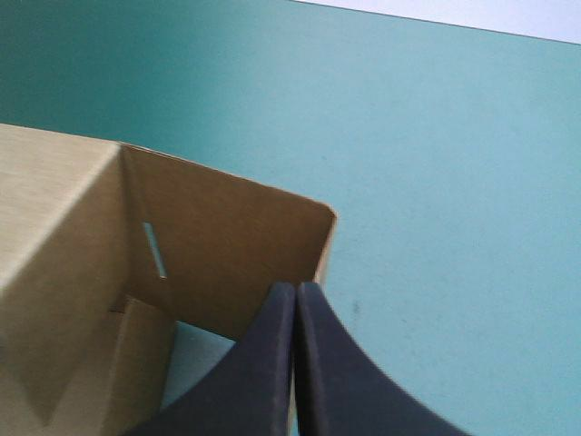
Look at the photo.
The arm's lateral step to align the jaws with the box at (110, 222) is 0.09 meters left.
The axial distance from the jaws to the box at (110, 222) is 0.10 meters.
